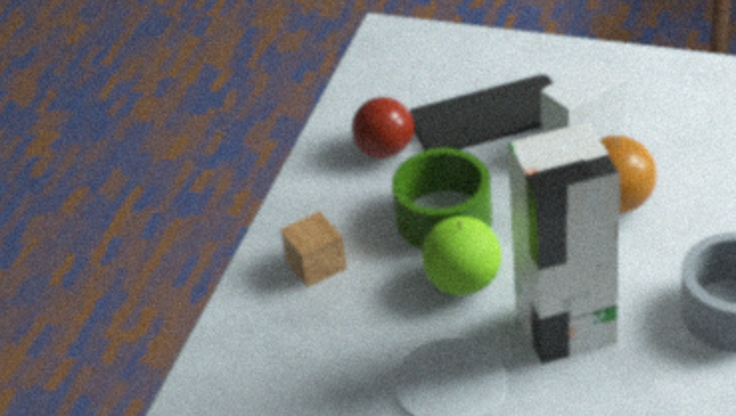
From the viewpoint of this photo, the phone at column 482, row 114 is 5.0 feet away.
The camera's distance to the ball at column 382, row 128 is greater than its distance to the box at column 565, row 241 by 0.9 feet.
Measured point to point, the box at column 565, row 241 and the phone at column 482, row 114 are 1.1 feet apart.
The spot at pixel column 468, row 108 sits 5.1 feet from the camera.
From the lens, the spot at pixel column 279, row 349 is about 4.4 feet away.
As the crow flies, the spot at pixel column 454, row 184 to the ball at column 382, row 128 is 0.3 feet.
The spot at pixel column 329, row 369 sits 4.3 feet from the camera.
